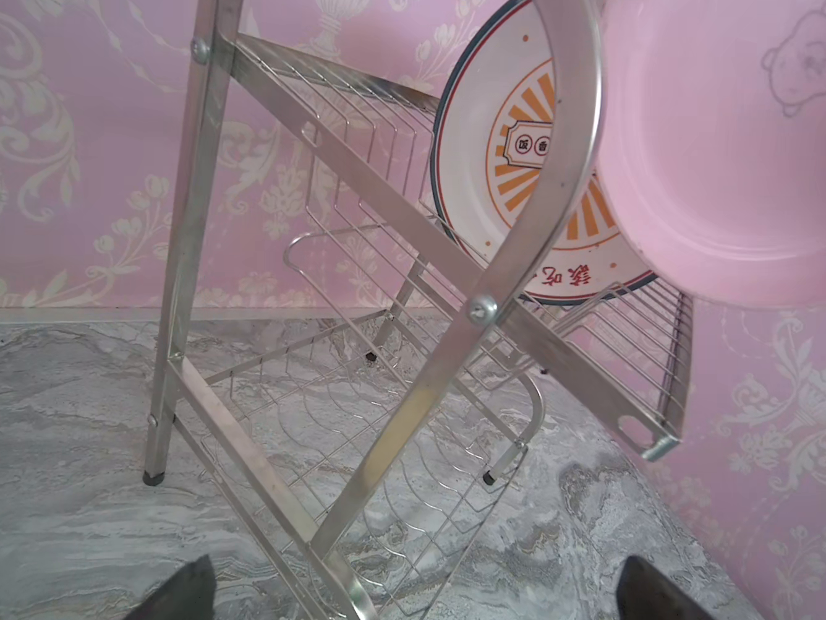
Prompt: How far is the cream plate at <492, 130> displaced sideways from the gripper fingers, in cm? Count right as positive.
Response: 6

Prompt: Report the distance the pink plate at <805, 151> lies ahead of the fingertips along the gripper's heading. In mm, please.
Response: 143

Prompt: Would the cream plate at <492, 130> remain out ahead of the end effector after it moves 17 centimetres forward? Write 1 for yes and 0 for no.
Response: 1

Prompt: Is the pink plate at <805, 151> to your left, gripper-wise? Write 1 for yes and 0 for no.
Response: 0

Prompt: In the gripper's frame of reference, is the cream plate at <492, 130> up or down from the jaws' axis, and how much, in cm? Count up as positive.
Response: 8

